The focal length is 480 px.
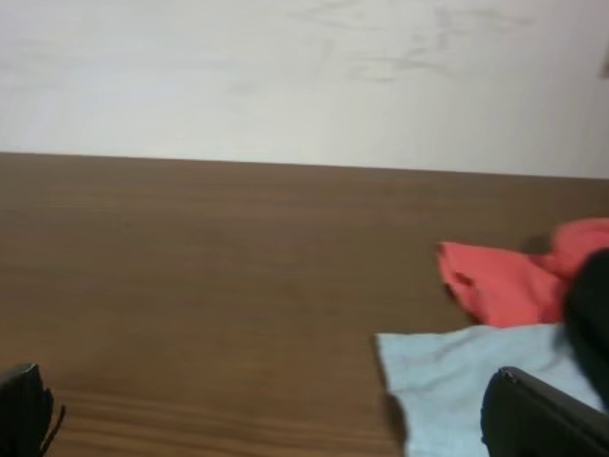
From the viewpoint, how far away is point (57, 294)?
0.374 meters

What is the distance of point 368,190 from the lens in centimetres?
56.1

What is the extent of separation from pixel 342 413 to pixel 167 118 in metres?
0.439

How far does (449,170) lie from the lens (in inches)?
24.45

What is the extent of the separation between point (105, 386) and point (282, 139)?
1.270 feet

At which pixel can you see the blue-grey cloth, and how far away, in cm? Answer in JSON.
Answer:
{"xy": [459, 394], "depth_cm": 30.5}

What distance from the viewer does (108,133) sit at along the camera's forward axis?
0.603m

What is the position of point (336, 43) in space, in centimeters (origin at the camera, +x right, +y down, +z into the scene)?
(3.6, -21.4, 54.4)

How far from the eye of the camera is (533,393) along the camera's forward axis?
0.084m

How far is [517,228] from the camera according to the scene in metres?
0.503

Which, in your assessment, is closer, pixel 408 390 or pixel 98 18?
pixel 408 390

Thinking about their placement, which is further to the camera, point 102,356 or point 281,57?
point 281,57

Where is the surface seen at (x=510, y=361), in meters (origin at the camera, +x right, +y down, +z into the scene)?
(0.138, 0.090, 0.334)

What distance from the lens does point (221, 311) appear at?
1.211 feet

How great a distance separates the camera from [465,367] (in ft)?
1.080

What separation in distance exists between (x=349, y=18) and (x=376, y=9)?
0.030 m

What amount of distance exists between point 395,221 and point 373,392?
0.749ft

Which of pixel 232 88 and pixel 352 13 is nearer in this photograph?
pixel 352 13
